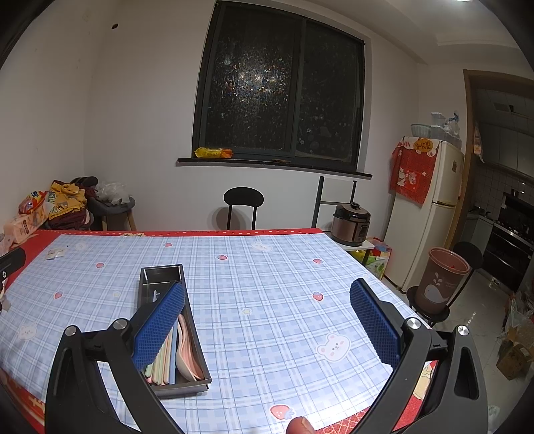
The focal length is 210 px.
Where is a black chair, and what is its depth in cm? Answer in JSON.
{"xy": [243, 196], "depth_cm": 123.4}
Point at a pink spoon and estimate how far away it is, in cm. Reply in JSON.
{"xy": [187, 347], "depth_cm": 25.2}
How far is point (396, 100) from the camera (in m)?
1.415
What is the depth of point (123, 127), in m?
1.023
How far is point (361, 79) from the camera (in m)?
1.426
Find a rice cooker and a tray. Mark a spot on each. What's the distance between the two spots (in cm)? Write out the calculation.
Rice cooker: pixel (352, 223), depth ≈ 131.1 cm
Tray: pixel (160, 273), depth ≈ 39.7 cm
Offset across the image ≈ 82.6 cm
Depth offset = 131.1 − 39.7 = 91.4 cm
Total distance = √(offset across the image² + depth offset²) = √(82.6² + 91.4²) = 123.2 cm
